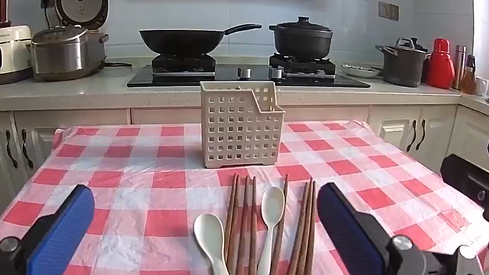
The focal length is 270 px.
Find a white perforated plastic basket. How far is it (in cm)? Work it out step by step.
Location: (239, 125)
Edges: (201, 125), (283, 123)
Span in pixels = sqrt((283 - 201)^2 + (125 - 123)^2) = 82 px
Physical span: about 14.9 cm
Distance from the camera = focal length * physical span / span in pixels = 270 * 14.9 / 82 = 49.1 cm
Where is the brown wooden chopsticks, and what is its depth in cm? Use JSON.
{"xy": [253, 241], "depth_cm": 30.2}
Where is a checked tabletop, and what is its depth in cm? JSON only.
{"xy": [128, 218], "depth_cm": 34.8}
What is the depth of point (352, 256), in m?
0.075
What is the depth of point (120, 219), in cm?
34.2
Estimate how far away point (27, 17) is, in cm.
111.0
